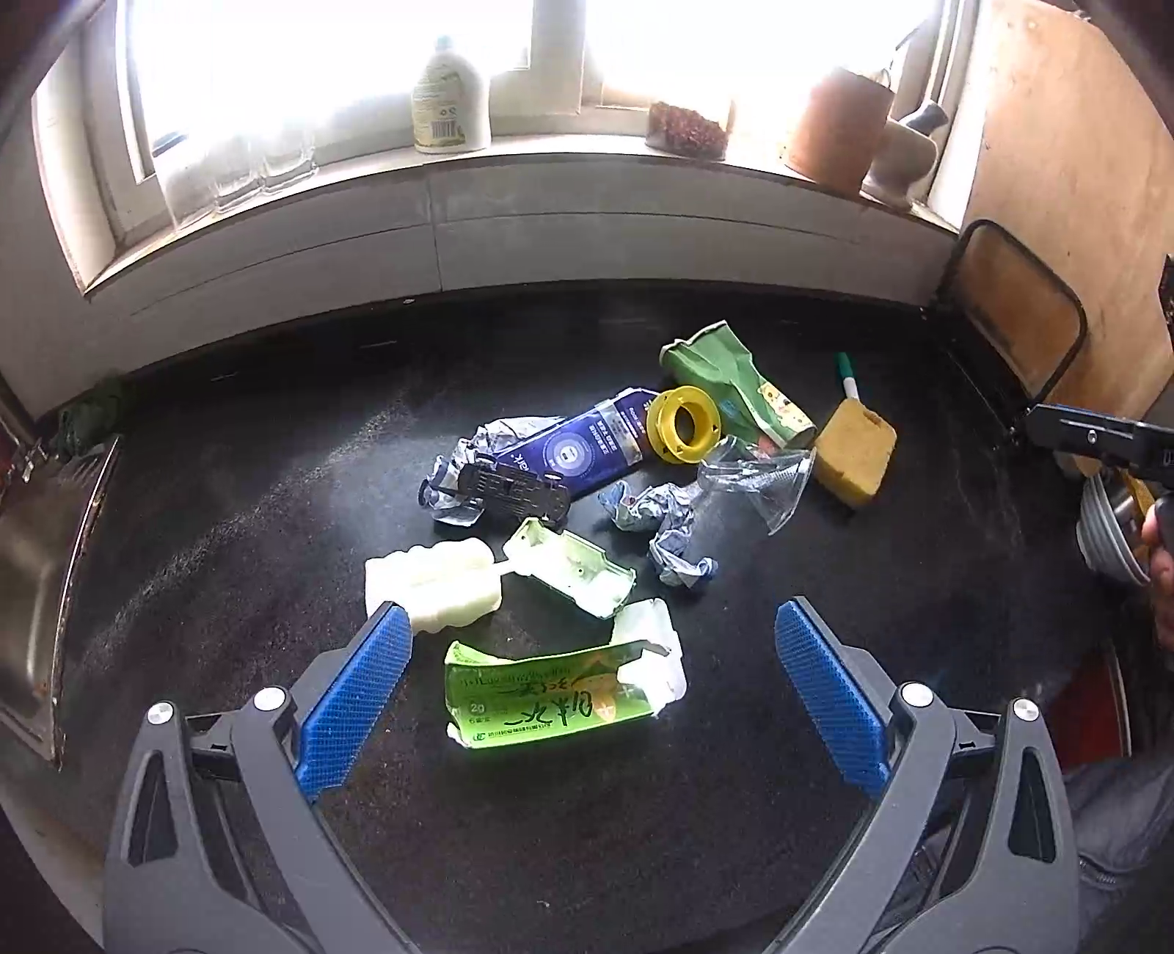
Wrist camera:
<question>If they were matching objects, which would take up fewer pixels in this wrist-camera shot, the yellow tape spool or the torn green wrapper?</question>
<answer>the yellow tape spool</answer>
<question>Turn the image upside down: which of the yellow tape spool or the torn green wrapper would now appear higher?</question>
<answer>the torn green wrapper</answer>
